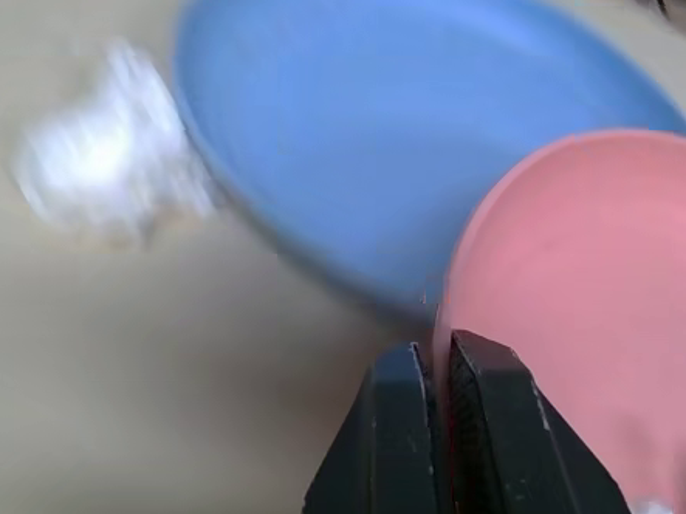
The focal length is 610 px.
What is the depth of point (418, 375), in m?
0.077
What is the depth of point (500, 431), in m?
0.068
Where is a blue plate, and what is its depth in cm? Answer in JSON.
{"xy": [350, 45], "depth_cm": 24.1}
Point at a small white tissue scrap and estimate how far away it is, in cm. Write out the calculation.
Position in the image: (106, 166)
Endpoints: (23, 193), (180, 119)
Size in the image = sqrt((180 - 23)^2 + (193 - 119)^2) = 174 px
Actual size: about 5.0 cm
Distance = focal length * actual size / size in the image = 610 * 5.0 / 174 = 17.5 cm
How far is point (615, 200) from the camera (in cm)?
16.8
